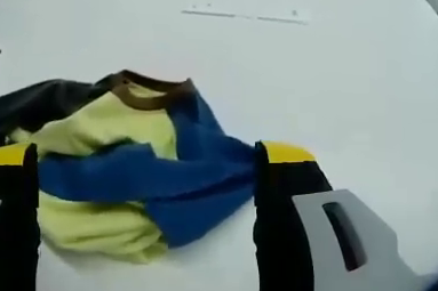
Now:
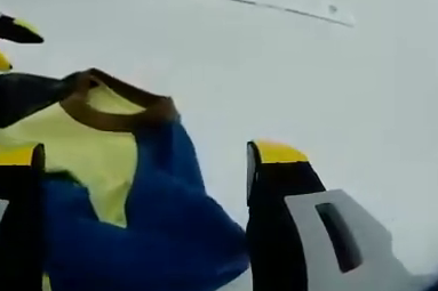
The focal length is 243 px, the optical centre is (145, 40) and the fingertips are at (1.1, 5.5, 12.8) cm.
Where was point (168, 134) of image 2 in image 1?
[194, 104]
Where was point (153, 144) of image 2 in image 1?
[183, 112]
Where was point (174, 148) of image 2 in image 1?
[200, 111]
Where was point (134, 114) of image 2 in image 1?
[163, 96]
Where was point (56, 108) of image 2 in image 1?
[109, 98]
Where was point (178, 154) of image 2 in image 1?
[204, 117]
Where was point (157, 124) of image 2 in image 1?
[183, 99]
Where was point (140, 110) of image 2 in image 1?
[165, 94]
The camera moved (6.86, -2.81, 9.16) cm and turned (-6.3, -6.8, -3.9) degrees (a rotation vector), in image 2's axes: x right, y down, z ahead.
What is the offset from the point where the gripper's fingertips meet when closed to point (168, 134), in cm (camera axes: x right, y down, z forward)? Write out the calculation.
Match in image 1: (194, 104)
Lens distortion: small
Without the rotation = (194, 104) rotated by (6.3, 6.8, 3.9) degrees = (220, 82)
Shift in x = 220 - 168 = 52 px
Pixels from centre = 220 - 145 = 75 px
Depth = (focal length * move right - pixels from centre * move ahead) / shift = (243 * 6.86 - 75 * 9.16) / 52 = (1666.98 - 687) / 52 = 979.98 / 52 = 18.8 cm
Right of the camera ~ 1.9 cm
Down from the camera ~ 7.8 cm
From the fingertips = (right, down, depth) - fingertips = (1.9, 7.8, 18.8) - (1.1, 5.5, 12.8) = (0.8, 2.3, 6.0) cm
Between the fingers? no
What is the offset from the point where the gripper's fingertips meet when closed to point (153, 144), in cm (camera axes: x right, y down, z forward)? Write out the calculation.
Match in image 1: (183, 112)
Lens distortion: small
Without the rotation = (183, 112) rotated by (6.3, 6.8, 3.9) degrees = (208, 88)
Shift in y = 88 - 144 = -56 px
Pixels from centre = 88 - 40 = 48 px
Depth = (focal length * move down - pixels from centre * move ahead) / shift = (243 * (-2.81) - 48 * 9.16) / (-56) = (-682.83 - 439.68) / (-56) = -1122.51 / (-56) = 20.0 cm
Right of the camera ~ 0.7 cm
Down from the camera ~ 9.2 cm
From the fingertips = (right, down, depth) - fingertips = (0.7, 9.2, 20.0) - (1.1, 5.5, 12.8) = (-0.4, 3.7, 7.2) cm
Between the fingers? no
